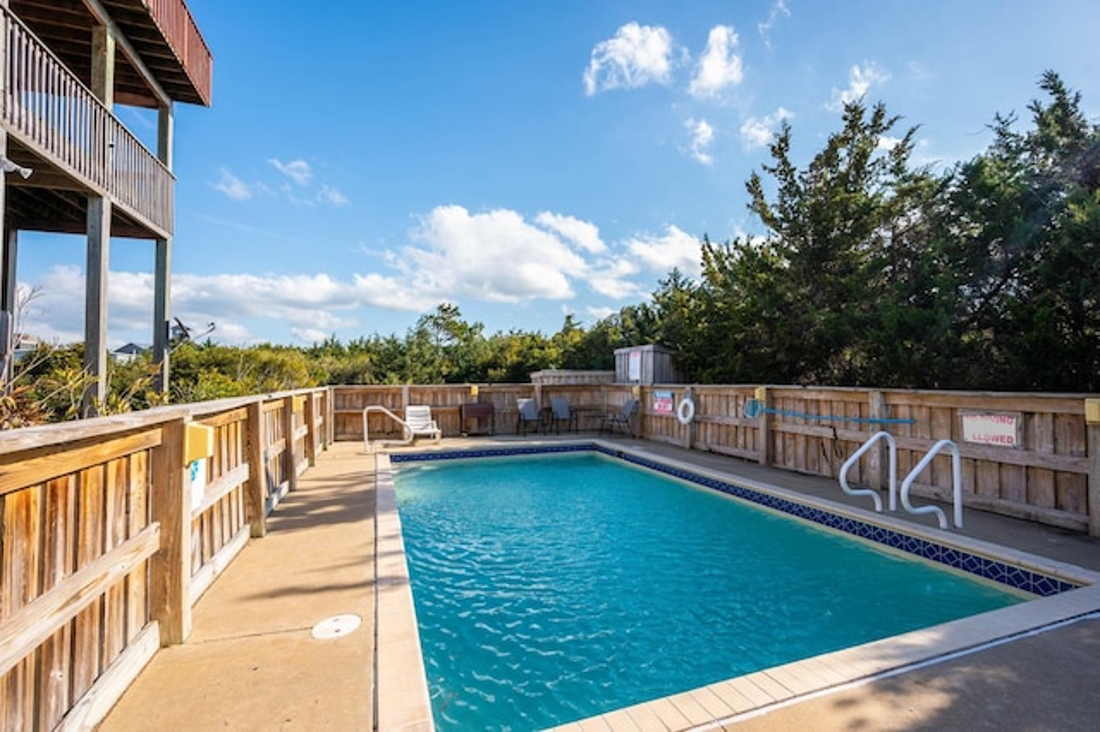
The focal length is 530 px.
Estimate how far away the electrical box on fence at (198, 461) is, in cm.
243.6
